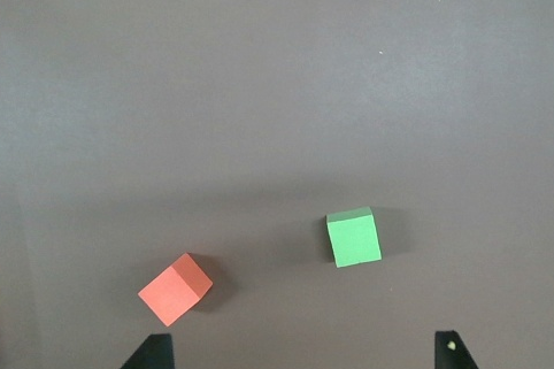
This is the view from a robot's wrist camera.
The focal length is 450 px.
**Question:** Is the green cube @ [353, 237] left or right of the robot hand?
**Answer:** right

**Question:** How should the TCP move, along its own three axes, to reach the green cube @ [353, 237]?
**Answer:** 1.5 inches right, then 2.5 inches down, then 15.5 inches forward

